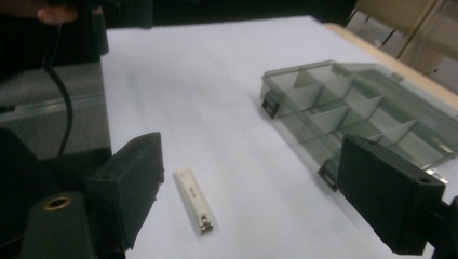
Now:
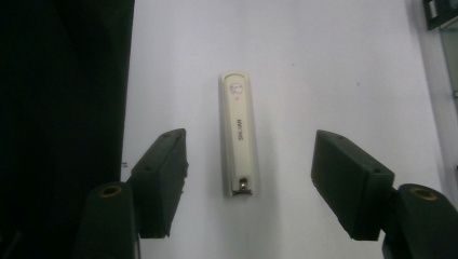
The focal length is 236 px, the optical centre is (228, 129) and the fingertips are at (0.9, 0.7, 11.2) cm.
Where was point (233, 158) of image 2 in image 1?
[193, 206]
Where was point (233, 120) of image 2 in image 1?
[187, 188]
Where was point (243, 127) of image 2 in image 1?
[194, 191]
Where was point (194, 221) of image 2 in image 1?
out of view
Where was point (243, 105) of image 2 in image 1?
[190, 180]
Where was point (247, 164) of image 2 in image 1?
[203, 208]
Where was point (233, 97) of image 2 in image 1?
[183, 178]
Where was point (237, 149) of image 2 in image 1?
[194, 202]
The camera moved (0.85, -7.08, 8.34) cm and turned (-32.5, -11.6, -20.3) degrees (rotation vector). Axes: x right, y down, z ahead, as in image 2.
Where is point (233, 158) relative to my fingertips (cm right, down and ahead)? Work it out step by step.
Same point in image 1: (193, 206)
Lens distortion: small
Without the rotation = (193, 206) rotated by (32.5, 11.6, 20.3) degrees = (241, 62)
Disparity in y = 62 - 158 = -96 px
Pixels from centre = 62 - 129 = -67 px
Depth = (focal length * move down - pixels from centre * move ahead) / disparity = (236 * (-7.08) - (-67) * 8.34) / (-96) = (-1670.88 - (-558.78)) / (-96) = -1112.1 / (-96) = 11.6 cm
Right of the camera = (x - centre x) * depth / focal length = (233 - 228) * 11.6 / 236 = 0.2 cm
Down from the camera = (y - centre y) * depth / focal length = (158 - 129) * 11.6 / 236 = 1.4 cm
Offset = (right, down, depth) - fingertips = (0.2, 1.4, 11.6) - (0.9, 0.7, 11.2) = (-0.7, 0.7, 0.4) cm
Would the fingertips close on that exact spot? yes
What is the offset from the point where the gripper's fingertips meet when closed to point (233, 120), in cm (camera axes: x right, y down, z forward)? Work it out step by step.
Same point in image 1: (187, 188)
Lens distortion: small
Without the rotation = (187, 188) rotated by (32.5, 11.6, 20.3) degrees = (241, 43)
Disparity in y = 43 - 120 = -77 px
Pixels from centre = 43 - 129 = -86 px
Depth = (focal length * move down - pixels from centre * move ahead) / disparity = (236 * (-7.08) - (-86) * 8.34) / (-77) = (-1670.88 - (-717.24)) / (-77) = -953.64 / (-77) = 12.4 cm
Right of the camera = (x - centre x) * depth / focal length = (233 - 228) * 12.4 / 236 = 0.3 cm
Down from the camera = (y - centre y) * depth / focal length = (120 - 129) * 12.4 / 236 = -0.5 cm
Offset = (right, down, depth) - fingertips = (0.3, -0.5, 12.4) - (0.9, 0.7, 11.2) = (-0.6, -1.2, 1.2) cm
Would the fingertips close on that exact spot? maybe
